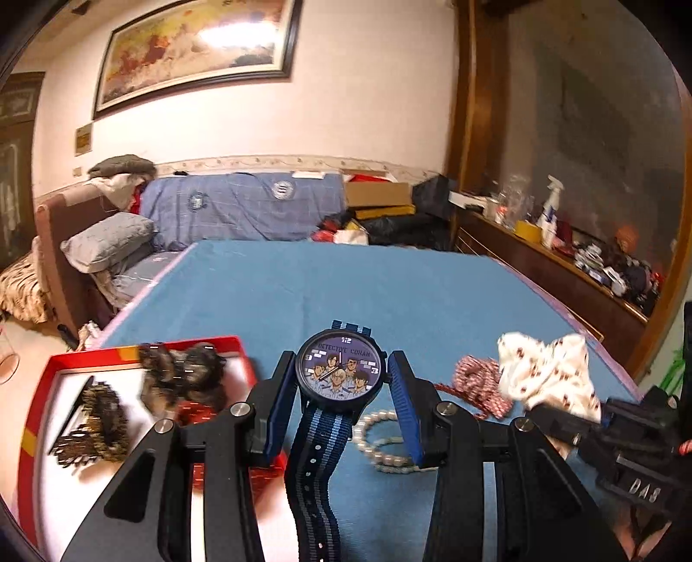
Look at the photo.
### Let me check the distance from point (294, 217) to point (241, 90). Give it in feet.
Approx. 3.6 ft.

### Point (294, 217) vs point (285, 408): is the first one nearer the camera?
Nope.

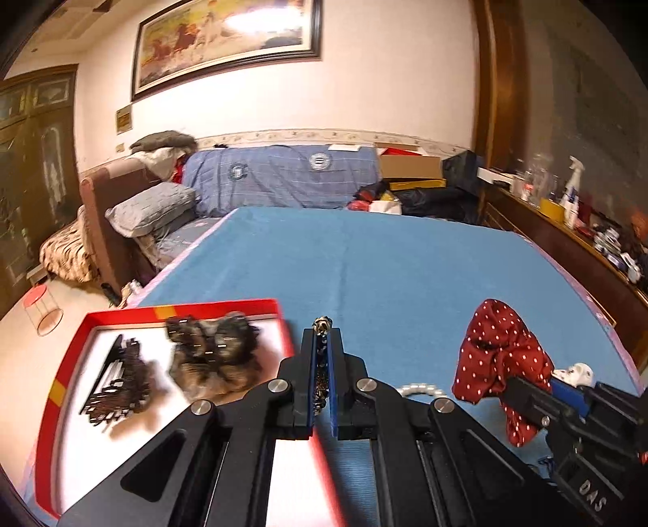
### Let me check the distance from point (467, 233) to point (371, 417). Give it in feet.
Approx. 2.1 ft.

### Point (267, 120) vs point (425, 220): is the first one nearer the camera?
Nope.

